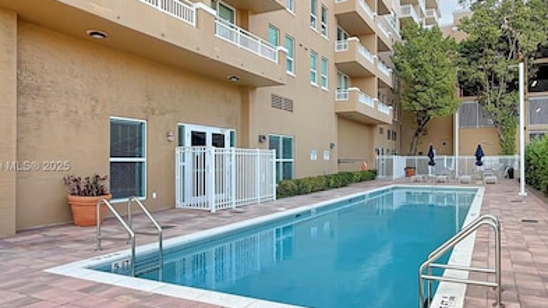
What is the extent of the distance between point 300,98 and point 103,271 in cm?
1276

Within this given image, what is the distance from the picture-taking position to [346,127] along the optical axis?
22.4 meters

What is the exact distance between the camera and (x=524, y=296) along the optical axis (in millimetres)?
3742

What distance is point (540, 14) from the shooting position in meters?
24.9

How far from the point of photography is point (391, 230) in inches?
357

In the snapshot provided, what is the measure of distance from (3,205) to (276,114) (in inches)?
378

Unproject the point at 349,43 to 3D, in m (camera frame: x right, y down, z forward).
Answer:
(3.94, -5.63, 19.84)

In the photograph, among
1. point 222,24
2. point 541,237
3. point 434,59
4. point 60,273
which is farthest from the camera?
point 434,59

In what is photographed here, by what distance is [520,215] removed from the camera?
29.5 ft

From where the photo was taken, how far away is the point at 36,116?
8714mm

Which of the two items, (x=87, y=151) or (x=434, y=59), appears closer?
(x=87, y=151)

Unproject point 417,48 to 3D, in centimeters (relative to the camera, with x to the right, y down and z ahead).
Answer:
(1006, -739, 2621)

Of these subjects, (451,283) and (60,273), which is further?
(60,273)

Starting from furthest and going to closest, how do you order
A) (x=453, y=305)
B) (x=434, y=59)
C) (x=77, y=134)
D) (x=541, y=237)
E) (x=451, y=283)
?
(x=434, y=59) → (x=77, y=134) → (x=541, y=237) → (x=451, y=283) → (x=453, y=305)

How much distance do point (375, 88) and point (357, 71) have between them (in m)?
2.16

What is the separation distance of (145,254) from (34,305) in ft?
7.45

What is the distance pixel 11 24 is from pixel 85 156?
9.45 feet

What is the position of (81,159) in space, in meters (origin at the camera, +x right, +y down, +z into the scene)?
(-4.15, 0.14, 9.48)

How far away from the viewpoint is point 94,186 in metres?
9.34

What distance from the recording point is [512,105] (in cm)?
2685

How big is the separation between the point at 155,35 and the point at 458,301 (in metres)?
8.13

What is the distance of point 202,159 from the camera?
11330mm
